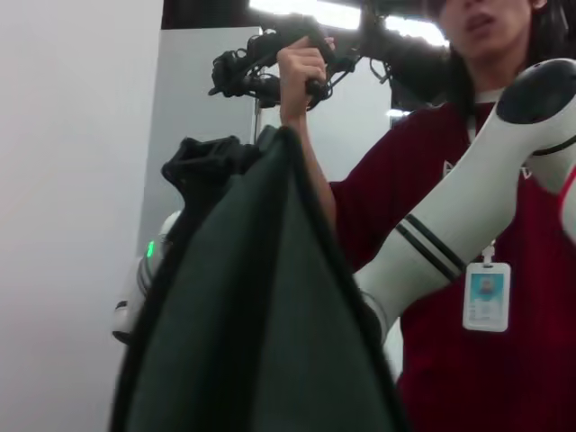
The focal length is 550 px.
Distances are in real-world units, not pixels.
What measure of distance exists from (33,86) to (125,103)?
0.370 ft

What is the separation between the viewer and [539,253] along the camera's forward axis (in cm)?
81.4

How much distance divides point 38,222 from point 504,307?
67.0 cm

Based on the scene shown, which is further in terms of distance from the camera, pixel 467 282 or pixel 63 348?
pixel 467 282

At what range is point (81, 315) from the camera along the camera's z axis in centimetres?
69.7

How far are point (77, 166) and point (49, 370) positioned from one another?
0.839ft

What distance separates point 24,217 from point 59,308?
0.395 feet

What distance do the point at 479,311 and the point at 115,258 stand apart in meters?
0.551

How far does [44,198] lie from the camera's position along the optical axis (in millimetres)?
693

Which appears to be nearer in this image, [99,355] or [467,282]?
[99,355]

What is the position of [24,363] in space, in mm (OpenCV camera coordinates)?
(-308, 174, 665)

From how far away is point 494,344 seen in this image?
2.753 ft

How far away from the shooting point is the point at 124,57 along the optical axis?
0.752m

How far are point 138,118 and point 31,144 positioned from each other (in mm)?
139

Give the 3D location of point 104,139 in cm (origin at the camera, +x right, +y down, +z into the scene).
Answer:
(-23.5, -10.6, 73.1)

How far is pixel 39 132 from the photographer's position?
27.48 inches

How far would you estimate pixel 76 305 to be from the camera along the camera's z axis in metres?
0.696

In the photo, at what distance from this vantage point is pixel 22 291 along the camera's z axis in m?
0.672

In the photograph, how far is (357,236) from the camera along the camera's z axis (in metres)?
0.948

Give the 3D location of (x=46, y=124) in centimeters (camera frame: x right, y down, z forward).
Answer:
(-29.9, -11.9, 70.2)

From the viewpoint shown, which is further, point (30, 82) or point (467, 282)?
point (467, 282)
